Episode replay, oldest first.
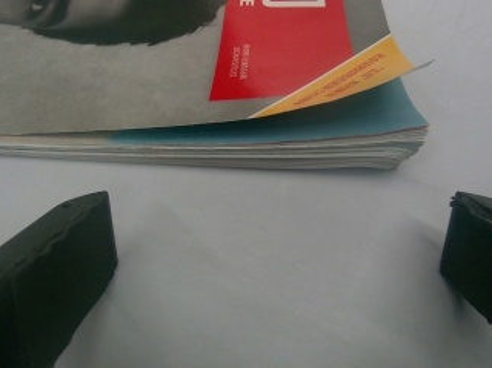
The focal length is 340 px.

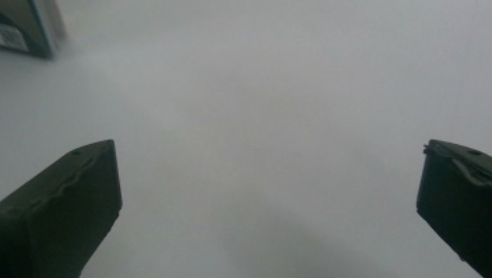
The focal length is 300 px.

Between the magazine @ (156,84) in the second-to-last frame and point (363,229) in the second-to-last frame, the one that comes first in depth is point (363,229) in the second-to-last frame.
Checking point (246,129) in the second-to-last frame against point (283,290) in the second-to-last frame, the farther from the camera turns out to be point (246,129) in the second-to-last frame.
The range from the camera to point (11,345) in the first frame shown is 5.5 cm.
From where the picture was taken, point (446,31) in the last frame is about 22.0 cm away.
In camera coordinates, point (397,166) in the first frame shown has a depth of 11.1 cm.
